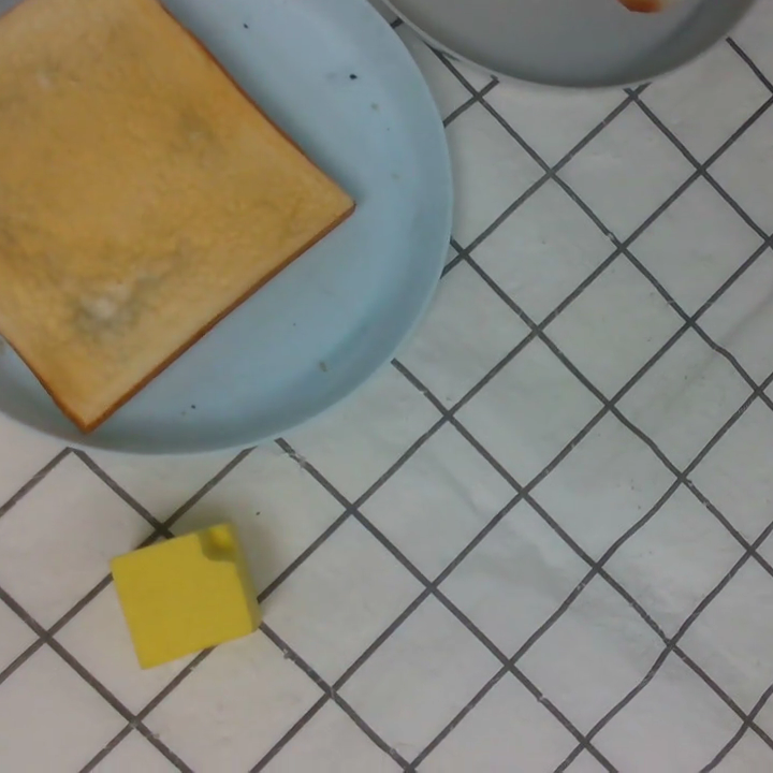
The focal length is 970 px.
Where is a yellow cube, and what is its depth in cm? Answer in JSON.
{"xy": [183, 594], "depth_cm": 29.6}
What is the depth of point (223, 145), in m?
0.327
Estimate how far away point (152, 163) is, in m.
0.316
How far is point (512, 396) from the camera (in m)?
0.361
